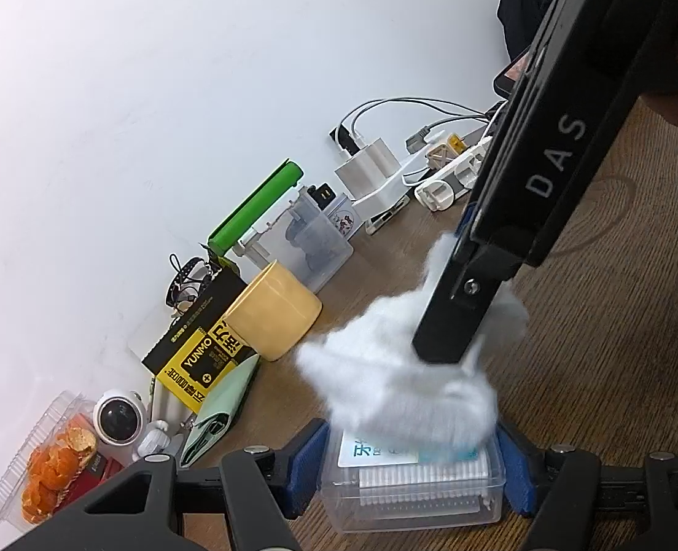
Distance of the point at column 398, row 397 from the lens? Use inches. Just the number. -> 5.2
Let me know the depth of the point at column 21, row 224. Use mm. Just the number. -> 630
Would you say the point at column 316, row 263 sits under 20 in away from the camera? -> no
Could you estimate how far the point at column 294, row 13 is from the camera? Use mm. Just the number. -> 826
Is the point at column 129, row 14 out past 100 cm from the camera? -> no
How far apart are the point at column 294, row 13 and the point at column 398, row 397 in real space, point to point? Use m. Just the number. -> 0.906
